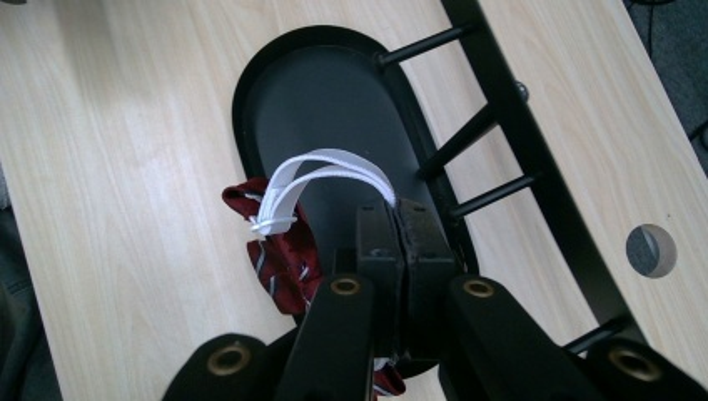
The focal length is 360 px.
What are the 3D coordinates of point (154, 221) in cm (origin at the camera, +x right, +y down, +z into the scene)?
(-17.0, 1.8, 31.0)

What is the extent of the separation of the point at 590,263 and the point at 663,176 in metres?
0.293

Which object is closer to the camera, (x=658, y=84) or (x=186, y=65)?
(x=186, y=65)

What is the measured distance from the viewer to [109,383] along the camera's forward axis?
0.289 meters

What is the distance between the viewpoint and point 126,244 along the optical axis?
30.5cm

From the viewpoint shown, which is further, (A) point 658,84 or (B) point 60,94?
(A) point 658,84

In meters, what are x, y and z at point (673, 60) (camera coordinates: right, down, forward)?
(1.005, -0.437, 1.133)

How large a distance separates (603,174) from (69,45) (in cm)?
50.8

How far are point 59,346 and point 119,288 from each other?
0.062 metres

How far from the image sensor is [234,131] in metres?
0.297

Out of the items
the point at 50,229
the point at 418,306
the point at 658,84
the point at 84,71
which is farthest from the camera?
the point at 658,84

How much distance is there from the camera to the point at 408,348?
0.081m

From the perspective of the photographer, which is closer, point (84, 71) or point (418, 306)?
point (418, 306)

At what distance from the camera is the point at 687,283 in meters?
0.329

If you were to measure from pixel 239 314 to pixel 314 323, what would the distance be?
10.56 inches

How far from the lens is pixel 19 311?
0.367 m

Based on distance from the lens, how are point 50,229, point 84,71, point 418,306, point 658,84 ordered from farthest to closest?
point 658,84 → point 84,71 → point 50,229 → point 418,306

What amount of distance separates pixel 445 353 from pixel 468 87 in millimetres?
314

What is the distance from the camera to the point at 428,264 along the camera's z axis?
0.075 m

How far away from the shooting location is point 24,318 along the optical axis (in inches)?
14.46

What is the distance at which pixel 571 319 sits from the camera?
0.319 metres

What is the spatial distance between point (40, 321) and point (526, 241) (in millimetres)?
494

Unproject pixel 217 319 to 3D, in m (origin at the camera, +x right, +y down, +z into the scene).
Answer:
(-0.113, 0.100, 0.301)
